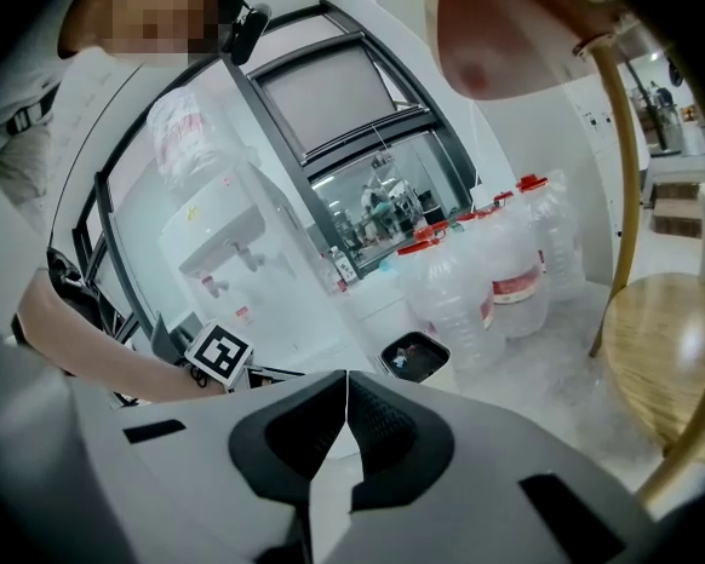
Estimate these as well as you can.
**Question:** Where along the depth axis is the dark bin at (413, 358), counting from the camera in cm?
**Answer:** Relative to the camera, the dark bin at (413, 358) sits at a depth of 59.9 centimetres.

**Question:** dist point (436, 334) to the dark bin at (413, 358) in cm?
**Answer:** The actual distance between point (436, 334) and the dark bin at (413, 358) is close to 12.2 centimetres.

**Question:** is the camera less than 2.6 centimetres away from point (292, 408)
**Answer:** No

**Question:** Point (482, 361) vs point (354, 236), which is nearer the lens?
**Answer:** Of the two, point (482, 361) and point (354, 236), the one nearest the camera is point (482, 361).

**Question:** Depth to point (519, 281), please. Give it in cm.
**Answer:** Seen from the camera, point (519, 281) lies at a depth of 48.2 centimetres.

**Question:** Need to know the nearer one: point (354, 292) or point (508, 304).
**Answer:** Of point (508, 304) and point (354, 292), the one nearer the lens is point (508, 304).

